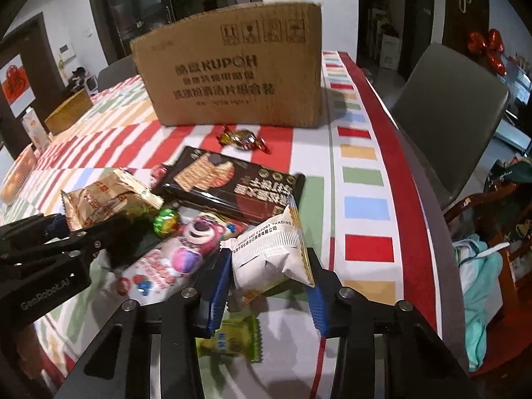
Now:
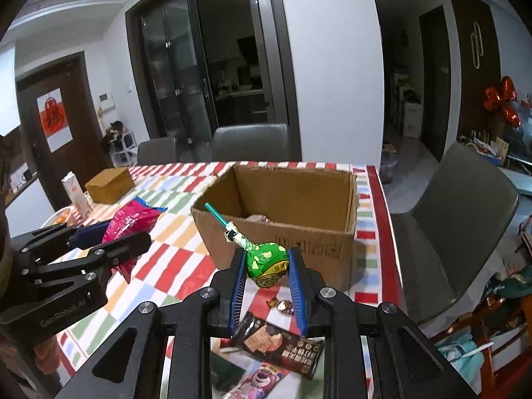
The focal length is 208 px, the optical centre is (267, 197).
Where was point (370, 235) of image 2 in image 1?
[346, 86]
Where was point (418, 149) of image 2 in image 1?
[395, 79]
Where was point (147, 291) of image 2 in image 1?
[85, 175]
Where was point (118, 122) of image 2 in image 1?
[80, 68]
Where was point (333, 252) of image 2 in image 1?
[296, 31]
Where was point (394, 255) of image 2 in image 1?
[379, 103]
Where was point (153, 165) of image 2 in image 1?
[112, 86]
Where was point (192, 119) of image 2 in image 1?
hidden
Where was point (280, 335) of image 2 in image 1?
[230, 164]
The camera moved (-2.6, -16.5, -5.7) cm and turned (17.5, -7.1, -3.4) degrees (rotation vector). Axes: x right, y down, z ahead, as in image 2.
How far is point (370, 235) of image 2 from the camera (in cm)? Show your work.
Match in image 1: (346, 86)
Lens distortion: too large to triangulate
Estimated depth ≈ 39.3 cm
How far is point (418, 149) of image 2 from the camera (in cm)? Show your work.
Match in image 1: (395, 79)
Lens distortion: too large to triangulate
Estimated depth ≈ 238.4 cm
